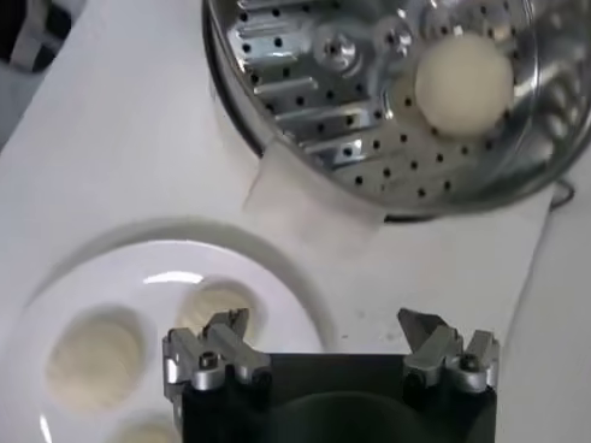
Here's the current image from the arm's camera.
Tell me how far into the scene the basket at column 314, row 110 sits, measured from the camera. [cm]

Around 29.9 centimeters.

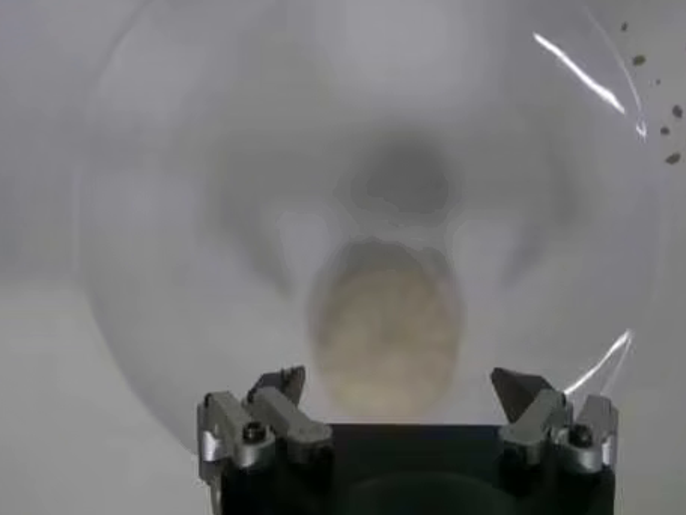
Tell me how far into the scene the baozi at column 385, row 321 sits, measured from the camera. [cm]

Around 28.3 centimeters.

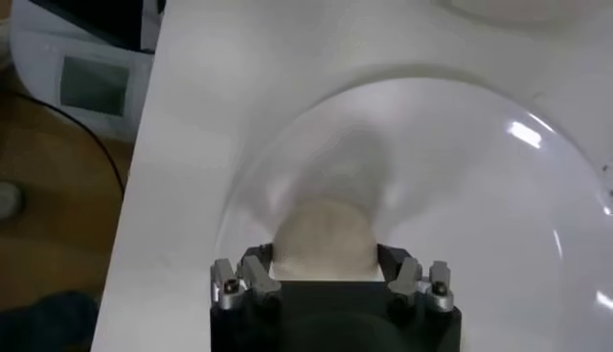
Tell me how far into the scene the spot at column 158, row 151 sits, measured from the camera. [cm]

Around 26.4 centimeters.

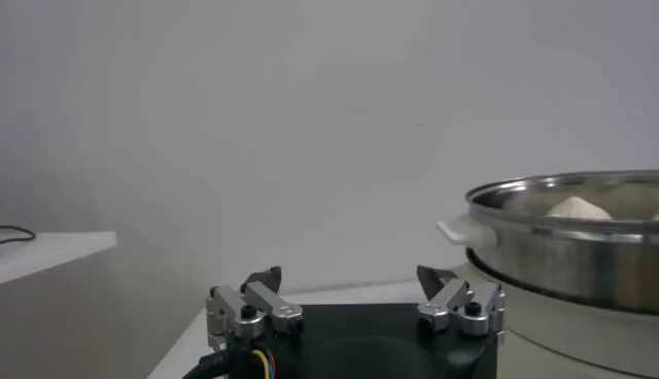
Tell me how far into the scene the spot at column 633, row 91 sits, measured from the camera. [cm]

Around 66.5 centimeters.

